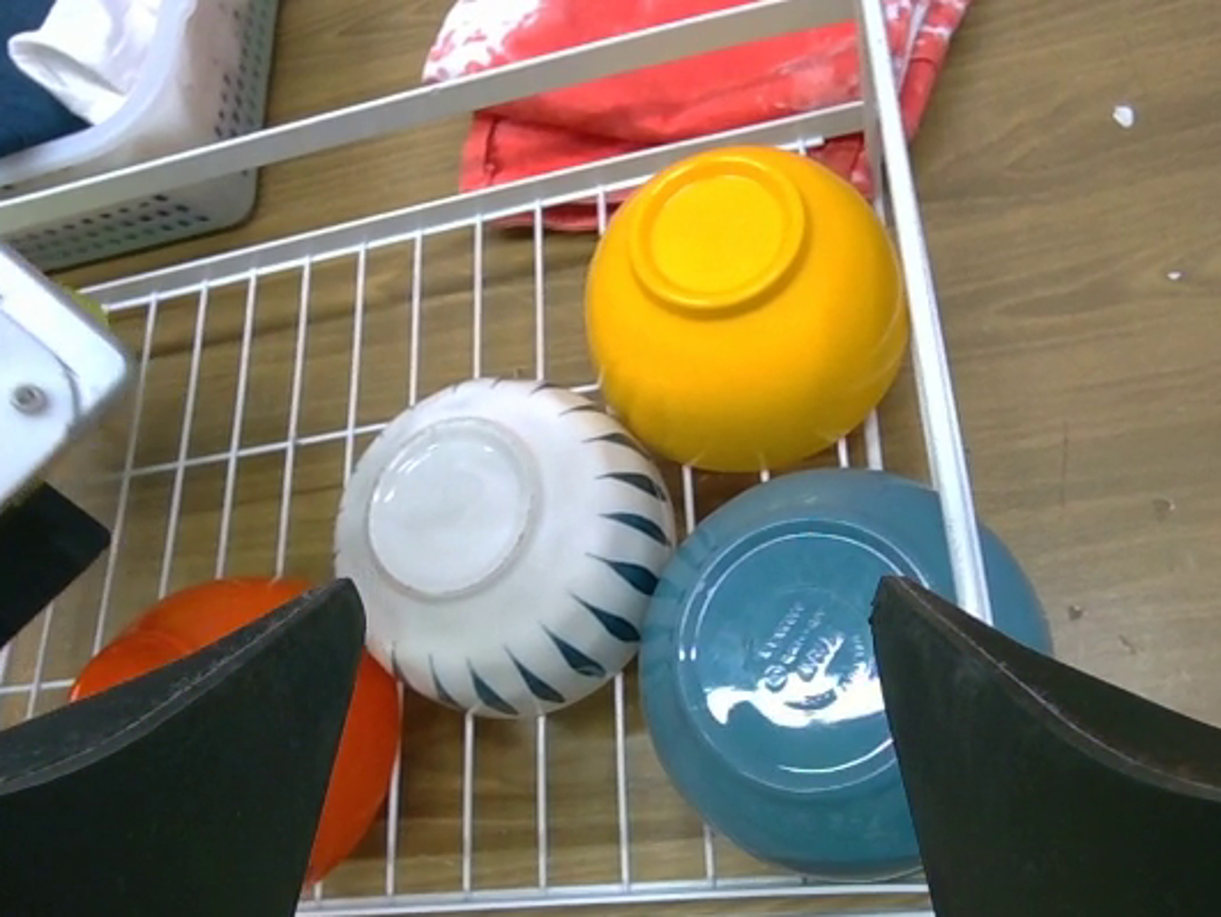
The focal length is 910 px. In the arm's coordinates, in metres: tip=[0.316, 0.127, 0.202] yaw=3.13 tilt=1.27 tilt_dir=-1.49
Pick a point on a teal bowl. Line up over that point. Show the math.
Teal bowl: pixel (763, 699)
Going straight down, the gripper lands at: (726, 691)
Offset right in the image ≈ 0.009 m
Offset up in the image ≈ -0.003 m
Image right, in the arm's axes = (cos(yaw), sin(yaw)) = (cos(3.13), sin(3.13)) = (-1.000, 0.012)
Image up, in the arm's axes = (-sin(yaw), cos(yaw)) = (-0.012, -1.000)
Move = offset right * image right + offset up * image up = 0.009 * (-1.000, 0.012) + (-0.003) * (-0.012, -1.000) = (-0.009, 0.003) m
Target = tip + move = (0.316, 0.127) + (-0.009, 0.003) = (0.307, 0.130) m
Distance to move = sqrt((-0.009)^2 + 0.003^2) = 0.009 m
Lined up to begin with (within 0.02 m)? 0.009 < 0.02, so yes
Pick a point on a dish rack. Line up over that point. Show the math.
Dish rack: pixel (528, 830)
Going straight down, the gripper lands at: (726, 691)
Offset right in the image ≈ -0.093 m
Offset up in the image ≈ -0.031 m
Image right, in the arm's axes = (cos(yaw), sin(yaw)) = (cos(3.13), sin(3.13)) = (-1.000, 0.012)
Image up, in the arm's axes = (-sin(yaw), cos(yaw)) = (-0.012, -1.000)
Move = offset right * image right + offset up * image up = -0.093 * (-1.000, 0.012) + (-0.031) * (-0.012, -1.000) = (0.093, 0.030) m
Target = tip + move = (0.316, 0.127) + (0.093, 0.030) = (0.409, 0.157) m
Distance to move = sqrt(0.093^2 + 0.030^2) = 0.098 m
Lined up to begin with (within 0.02 m)? 0.098 >= 0.02, so no
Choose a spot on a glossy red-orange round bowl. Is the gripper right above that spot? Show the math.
Glossy red-orange round bowl: pixel (199, 616)
Going straight down, the gripper lands at: (726, 691)
Offset right in the image ≈ -0.171 m
Offset up in the image ≈ 0.032 m
Image right, in the arm's axes = (cos(yaw), sin(yaw)) = (cos(3.13), sin(3.13)) = (-1.000, 0.012)
Image up, in the arm's axes = (-sin(yaw), cos(yaw)) = (-0.012, -1.000)
Move = offset right * image right + offset up * image up = -0.171 * (-1.000, 0.012) + 0.032 * (-0.012, -1.000) = (0.171, -0.034) m
Target = tip + move = (0.316, 0.127) + (0.171, -0.034) = (0.487, 0.093) m
Distance to move = sqrt(0.171^2 + (-0.034)^2) = 0.174 m
Lined up (within 0.02 m)? 0.174 >= 0.02, so no
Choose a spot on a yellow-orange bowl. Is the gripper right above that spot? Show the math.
Yellow-orange bowl: pixel (747, 316)
Going straight down, the gripper lands at: (726, 691)
Offset right in the image ≈ 0.012 m
Offset up in the image ≈ 0.104 m
Image right, in the arm's axes = (cos(yaw), sin(yaw)) = (cos(3.13), sin(3.13)) = (-1.000, 0.012)
Image up, in the arm's axes = (-sin(yaw), cos(yaw)) = (-0.012, -1.000)
Move = offset right * image right + offset up * image up = 0.012 * (-1.000, 0.012) + 0.104 * (-0.012, -1.000) = (-0.013, -0.104) m
Target = tip + move = (0.316, 0.127) + (-0.013, -0.104) = (0.303, 0.023) m
Distance to move = sqrt((-0.013)^2 + (-0.104)^2) = 0.105 m
Lined up (within 0.02 m)? 0.105 >= 0.02, so no
